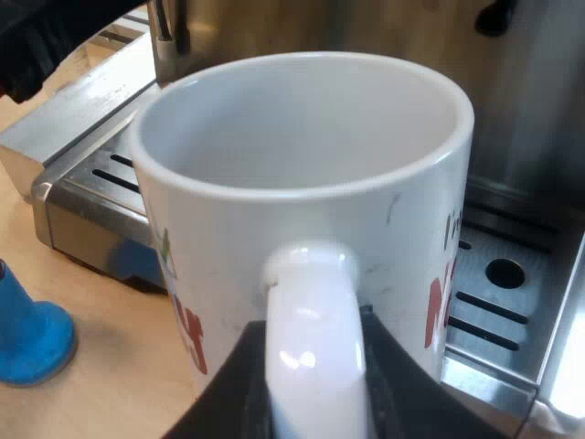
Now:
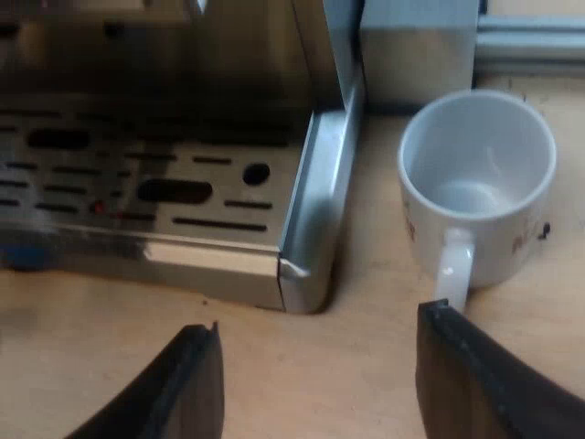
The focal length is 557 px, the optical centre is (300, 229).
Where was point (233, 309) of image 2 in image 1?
hidden
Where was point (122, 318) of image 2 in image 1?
hidden
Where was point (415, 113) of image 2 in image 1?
out of view
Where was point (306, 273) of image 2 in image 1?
[568, 431]
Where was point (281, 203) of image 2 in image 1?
[540, 322]
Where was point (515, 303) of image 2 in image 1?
out of view
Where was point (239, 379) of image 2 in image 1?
out of view
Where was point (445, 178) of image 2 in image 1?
out of view
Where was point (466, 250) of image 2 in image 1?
out of view
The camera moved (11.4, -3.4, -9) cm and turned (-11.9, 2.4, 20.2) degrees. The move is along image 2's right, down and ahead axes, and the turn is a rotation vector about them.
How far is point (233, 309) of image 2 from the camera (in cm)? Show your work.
Same point in image 1: hidden, so can't triangulate
Depth by eye ≈ 39.6 cm
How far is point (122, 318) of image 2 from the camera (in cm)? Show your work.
Same point in image 1: hidden, so can't triangulate
Depth by eye ≈ 41.2 cm
